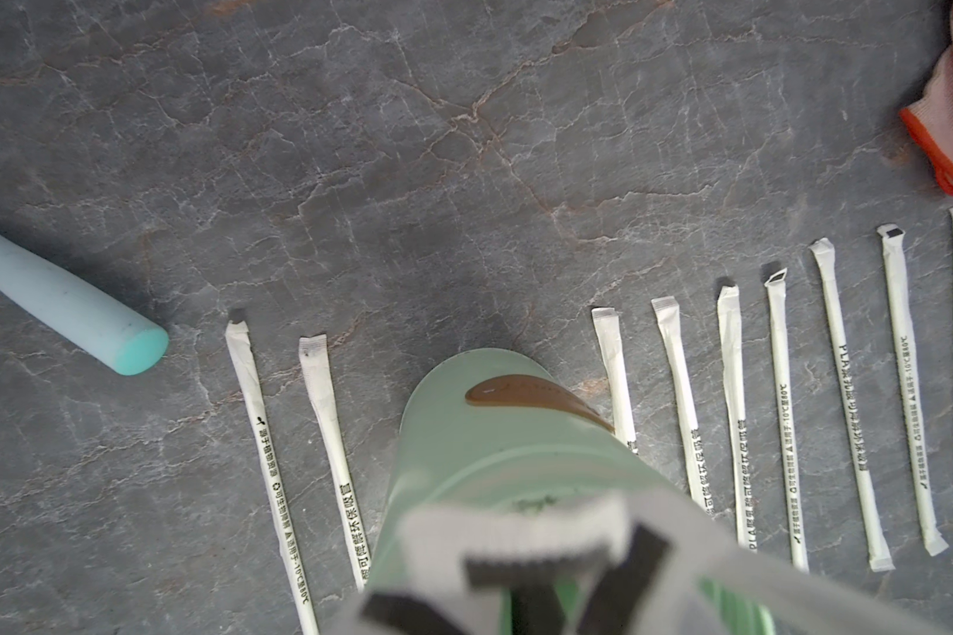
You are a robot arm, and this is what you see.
[request] fingertips to the teal trowel at 89,318 under 0.094 meters?
a. Yes
b. No
[reply] b
